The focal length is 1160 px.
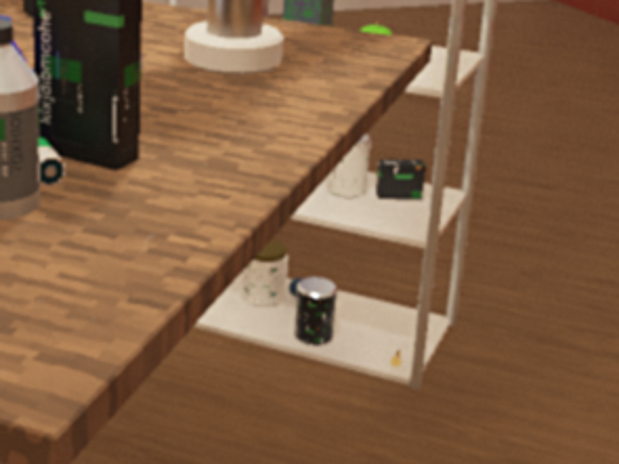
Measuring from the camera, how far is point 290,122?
114.1 cm

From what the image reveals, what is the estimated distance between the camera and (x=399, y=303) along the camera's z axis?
7.929 feet

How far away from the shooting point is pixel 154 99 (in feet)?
3.868

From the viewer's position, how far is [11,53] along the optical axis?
856mm

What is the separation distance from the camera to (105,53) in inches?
37.54

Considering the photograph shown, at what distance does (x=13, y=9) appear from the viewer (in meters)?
1.484

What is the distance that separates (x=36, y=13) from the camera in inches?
38.19
